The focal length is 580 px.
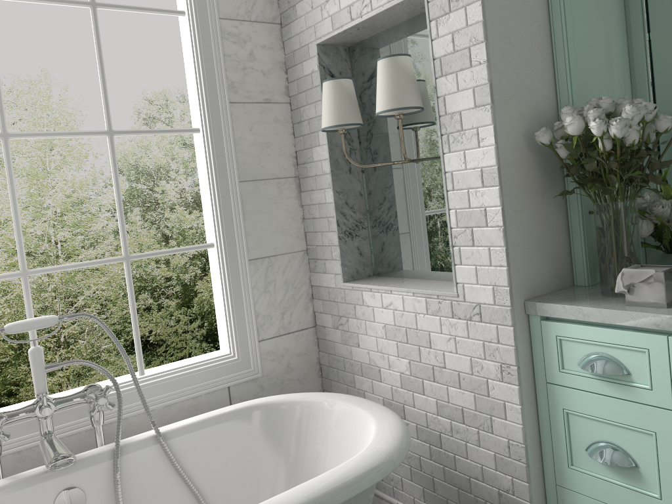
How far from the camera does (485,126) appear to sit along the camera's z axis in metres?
1.92

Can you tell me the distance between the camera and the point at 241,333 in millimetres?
2673

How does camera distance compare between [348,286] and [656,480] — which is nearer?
[656,480]

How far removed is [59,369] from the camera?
6.89 metres

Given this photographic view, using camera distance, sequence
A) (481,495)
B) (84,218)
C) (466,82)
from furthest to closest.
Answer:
(84,218)
(481,495)
(466,82)

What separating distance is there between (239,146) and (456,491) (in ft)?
5.65

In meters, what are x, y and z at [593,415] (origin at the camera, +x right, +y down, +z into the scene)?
(0.80, 0.58, 1.81)

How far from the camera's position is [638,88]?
226cm

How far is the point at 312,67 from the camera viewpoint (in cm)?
266

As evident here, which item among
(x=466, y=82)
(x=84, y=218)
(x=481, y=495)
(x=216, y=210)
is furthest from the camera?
(x=84, y=218)

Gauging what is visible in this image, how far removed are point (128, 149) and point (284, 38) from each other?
5169 millimetres

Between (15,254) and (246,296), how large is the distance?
5117 mm

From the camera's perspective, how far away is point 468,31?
1.92 meters

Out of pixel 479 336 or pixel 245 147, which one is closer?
pixel 479 336

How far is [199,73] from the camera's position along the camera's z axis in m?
2.58

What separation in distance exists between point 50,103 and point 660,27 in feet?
21.7

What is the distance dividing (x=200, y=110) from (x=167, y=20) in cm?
585

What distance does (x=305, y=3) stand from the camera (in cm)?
265

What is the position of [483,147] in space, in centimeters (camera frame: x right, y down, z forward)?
(49, -26, 193)

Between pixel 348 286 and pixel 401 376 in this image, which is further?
pixel 348 286

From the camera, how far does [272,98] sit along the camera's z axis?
2798 mm

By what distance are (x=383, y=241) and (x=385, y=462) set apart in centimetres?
113

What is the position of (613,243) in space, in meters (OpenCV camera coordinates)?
(0.88, 0.05, 1.84)
